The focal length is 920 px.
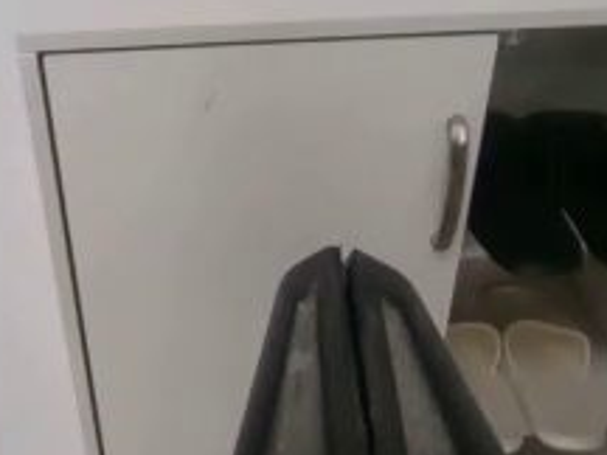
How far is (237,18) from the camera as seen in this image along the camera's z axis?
453 mm

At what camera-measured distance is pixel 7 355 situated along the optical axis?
894 millimetres

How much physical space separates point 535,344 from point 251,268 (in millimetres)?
409

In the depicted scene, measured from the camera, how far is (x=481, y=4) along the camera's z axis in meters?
0.481

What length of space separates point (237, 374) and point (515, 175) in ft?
0.916

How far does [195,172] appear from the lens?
1.613ft

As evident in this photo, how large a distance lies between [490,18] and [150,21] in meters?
0.169

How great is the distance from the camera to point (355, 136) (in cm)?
50.1

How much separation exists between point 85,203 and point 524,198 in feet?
1.153

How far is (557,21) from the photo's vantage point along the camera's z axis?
1.587 ft

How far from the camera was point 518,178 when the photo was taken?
717 millimetres

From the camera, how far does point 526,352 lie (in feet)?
2.787

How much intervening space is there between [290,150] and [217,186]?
1.72 inches

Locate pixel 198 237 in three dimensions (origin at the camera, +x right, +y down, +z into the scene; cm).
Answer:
(-5.8, 0.6, 51.4)

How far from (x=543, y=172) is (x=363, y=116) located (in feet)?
0.911

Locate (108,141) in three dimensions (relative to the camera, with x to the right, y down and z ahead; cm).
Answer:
(-9.8, -4.2, 46.8)

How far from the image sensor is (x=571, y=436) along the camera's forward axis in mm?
768

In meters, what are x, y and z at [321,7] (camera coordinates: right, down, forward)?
(0.009, -0.108, 0.468)
